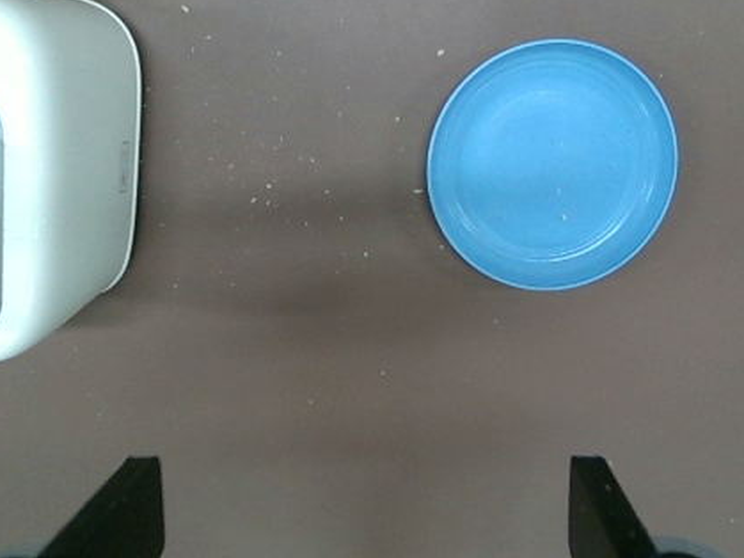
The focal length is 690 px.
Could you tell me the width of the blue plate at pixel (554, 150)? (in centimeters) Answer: About 19.7 cm
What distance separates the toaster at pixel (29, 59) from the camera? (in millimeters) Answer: About 372 mm
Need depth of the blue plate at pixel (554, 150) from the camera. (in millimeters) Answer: About 553 mm
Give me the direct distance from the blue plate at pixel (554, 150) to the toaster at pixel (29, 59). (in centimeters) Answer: About 37.2 cm
